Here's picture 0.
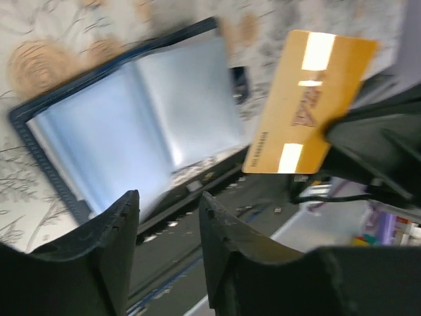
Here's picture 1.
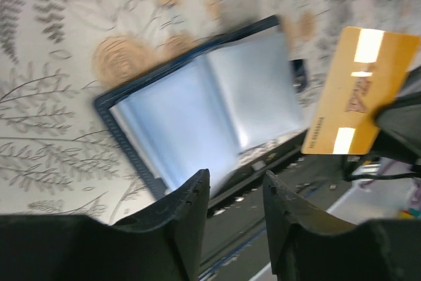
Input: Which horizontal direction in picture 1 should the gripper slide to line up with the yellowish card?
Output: Right.
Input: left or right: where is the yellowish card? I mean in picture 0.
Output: Right.
